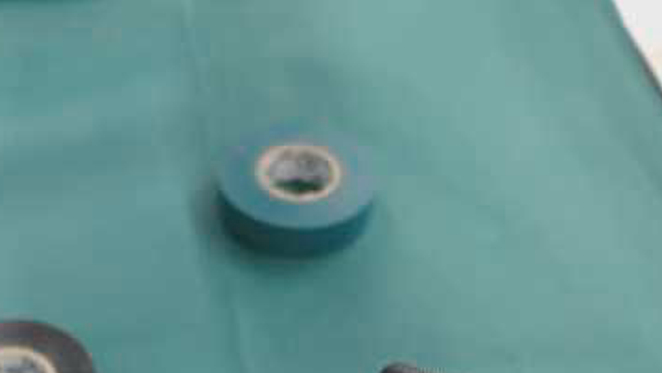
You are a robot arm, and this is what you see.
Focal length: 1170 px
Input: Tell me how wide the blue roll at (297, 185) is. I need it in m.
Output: roughly 0.068 m
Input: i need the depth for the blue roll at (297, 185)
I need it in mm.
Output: roughly 530 mm
